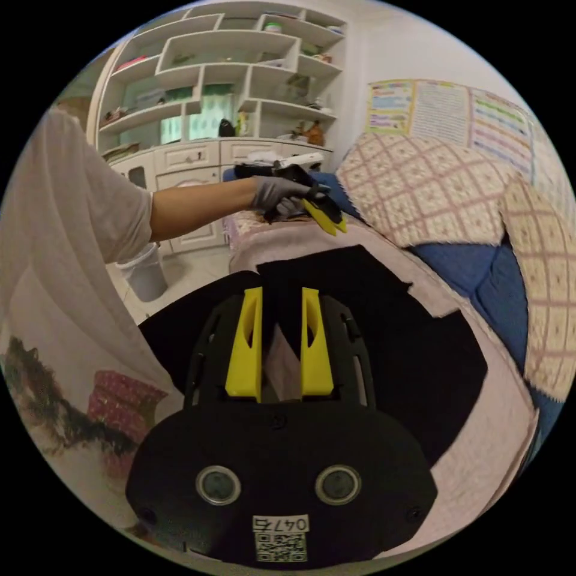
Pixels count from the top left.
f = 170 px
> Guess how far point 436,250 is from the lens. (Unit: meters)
0.541 meters.
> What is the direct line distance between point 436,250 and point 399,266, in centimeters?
I'd say 22.9 centimeters.
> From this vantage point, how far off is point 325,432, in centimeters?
About 4.1 centimeters from the camera.
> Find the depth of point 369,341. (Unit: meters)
Roughly 0.310 meters.
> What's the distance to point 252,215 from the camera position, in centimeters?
Its depth is about 82.4 centimeters.
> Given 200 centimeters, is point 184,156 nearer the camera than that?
Yep
